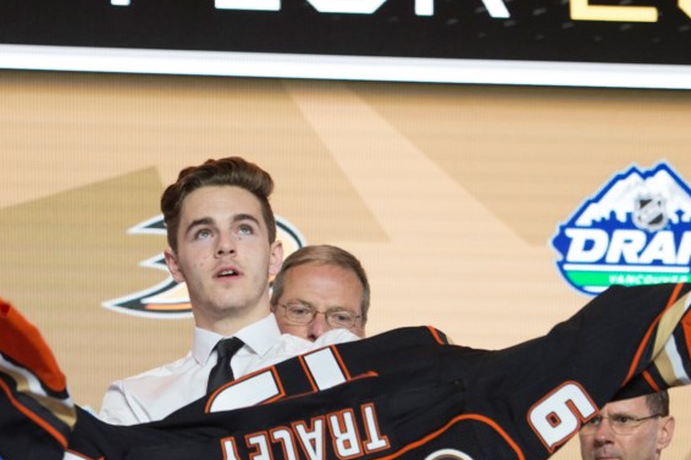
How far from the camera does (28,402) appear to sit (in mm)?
3648

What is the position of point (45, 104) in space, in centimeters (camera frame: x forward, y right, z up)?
(581, -59, 25)

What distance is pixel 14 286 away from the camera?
5.69 m

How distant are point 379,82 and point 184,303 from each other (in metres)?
0.62

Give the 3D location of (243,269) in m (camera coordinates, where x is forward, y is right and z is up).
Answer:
(4.45, -0.15, -0.06)

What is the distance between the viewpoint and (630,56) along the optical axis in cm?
612

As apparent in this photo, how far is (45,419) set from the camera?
12.1 feet

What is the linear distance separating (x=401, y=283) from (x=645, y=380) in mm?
2042

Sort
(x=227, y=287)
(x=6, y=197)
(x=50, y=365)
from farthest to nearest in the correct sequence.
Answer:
(x=6, y=197) > (x=227, y=287) > (x=50, y=365)

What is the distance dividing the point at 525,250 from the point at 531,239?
26 mm

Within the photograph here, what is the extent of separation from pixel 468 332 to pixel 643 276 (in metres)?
0.41

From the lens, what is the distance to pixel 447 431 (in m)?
3.94

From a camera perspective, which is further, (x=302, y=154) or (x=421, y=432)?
(x=302, y=154)

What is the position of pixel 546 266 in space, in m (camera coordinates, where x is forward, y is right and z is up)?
(5.98, 0.41, -0.07)

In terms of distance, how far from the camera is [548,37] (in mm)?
6079

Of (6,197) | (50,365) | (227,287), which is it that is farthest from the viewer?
(6,197)

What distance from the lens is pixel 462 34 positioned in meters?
6.01

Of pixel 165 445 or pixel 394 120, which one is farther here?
pixel 394 120

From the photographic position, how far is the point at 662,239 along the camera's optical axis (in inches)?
239

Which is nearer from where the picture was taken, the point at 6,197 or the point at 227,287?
the point at 227,287

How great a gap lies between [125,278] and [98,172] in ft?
0.72

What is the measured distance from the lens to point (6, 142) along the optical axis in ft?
19.0

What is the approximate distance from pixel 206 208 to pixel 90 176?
50.8 inches
